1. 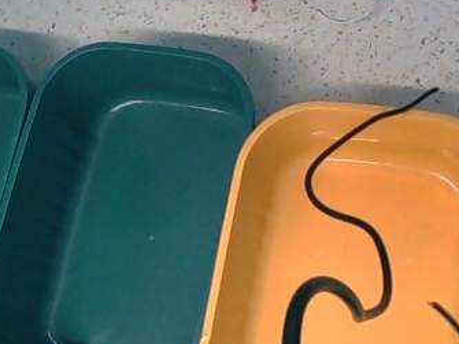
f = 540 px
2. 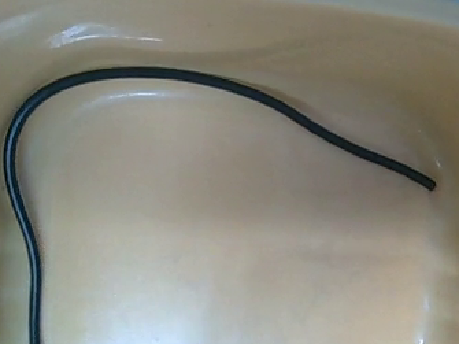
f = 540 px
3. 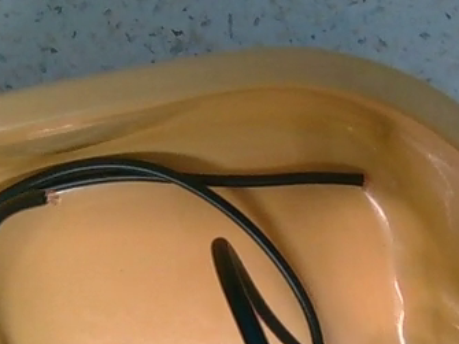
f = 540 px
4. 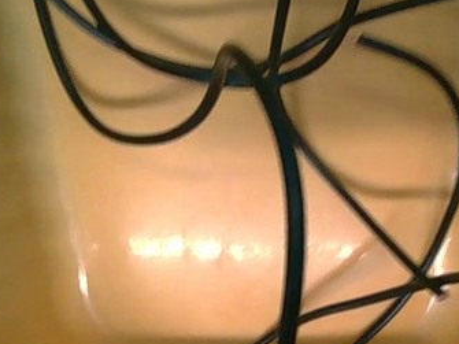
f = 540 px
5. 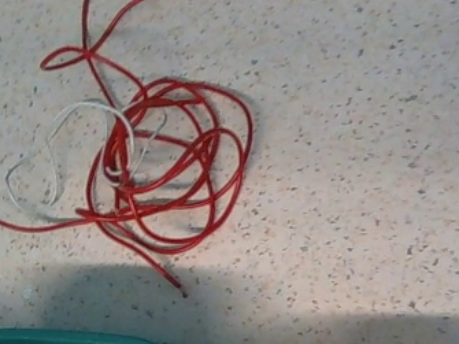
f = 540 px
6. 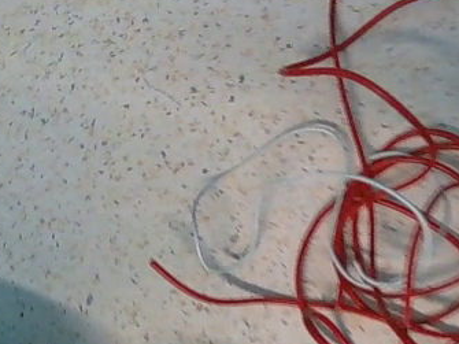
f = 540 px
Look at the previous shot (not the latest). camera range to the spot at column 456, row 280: 11.3 inches
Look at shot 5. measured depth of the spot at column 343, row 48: 14.1 inches
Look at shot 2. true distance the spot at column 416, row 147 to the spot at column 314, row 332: 2.7 inches
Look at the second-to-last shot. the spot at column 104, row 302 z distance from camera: 13.8 inches
